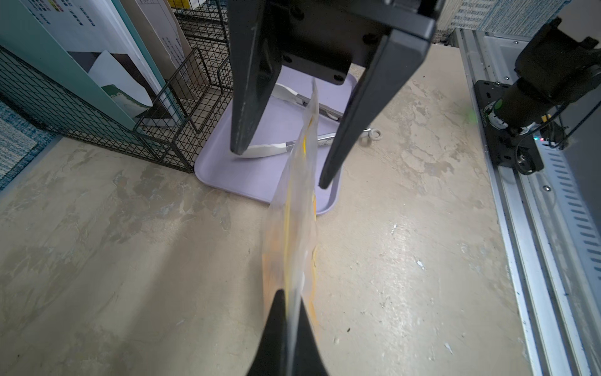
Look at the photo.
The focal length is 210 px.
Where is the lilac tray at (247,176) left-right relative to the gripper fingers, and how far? left: 6.8cm
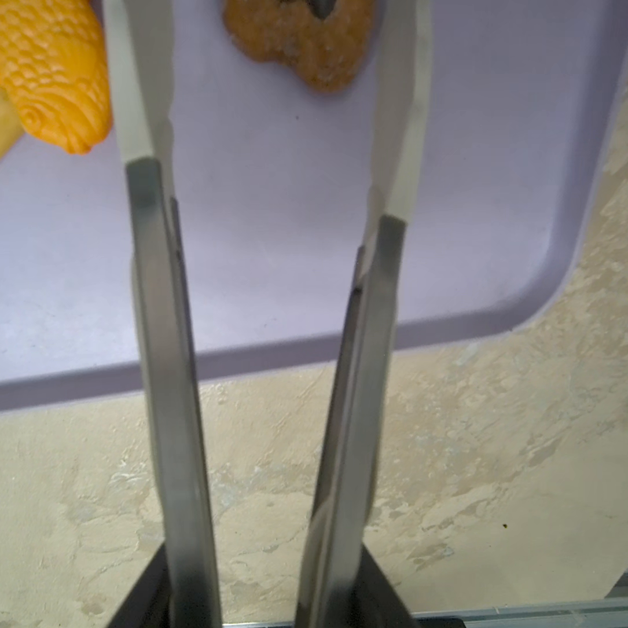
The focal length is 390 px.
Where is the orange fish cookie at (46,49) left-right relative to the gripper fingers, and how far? left: 6.6cm
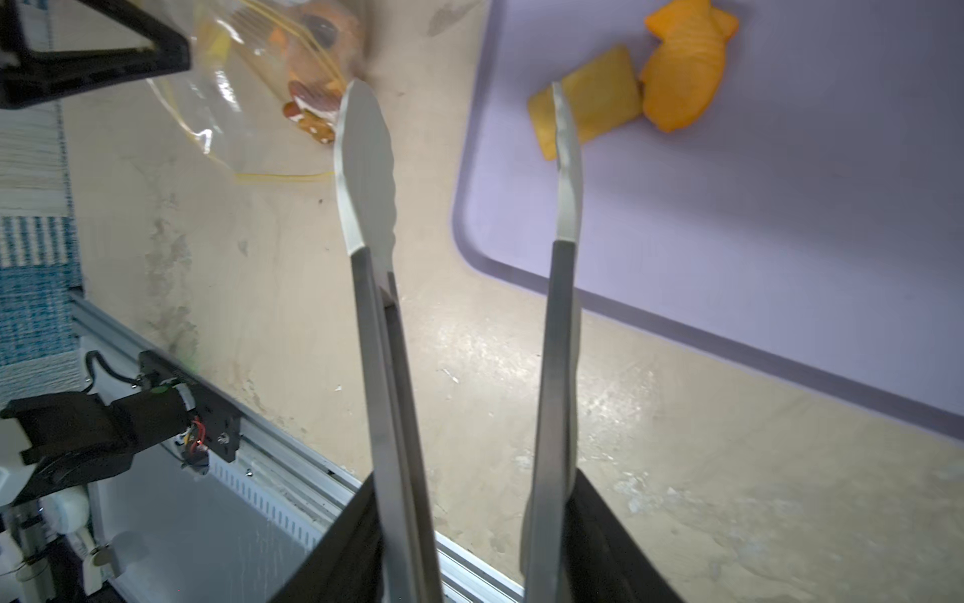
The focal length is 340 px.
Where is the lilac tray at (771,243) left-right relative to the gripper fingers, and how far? right: 15.1cm
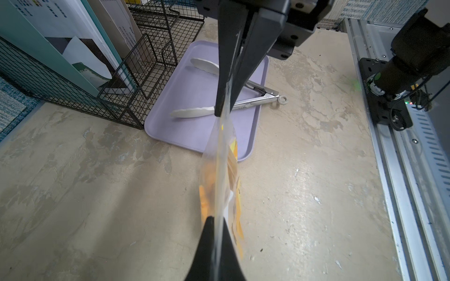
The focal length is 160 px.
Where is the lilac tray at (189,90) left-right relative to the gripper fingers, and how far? left: 6.6cm
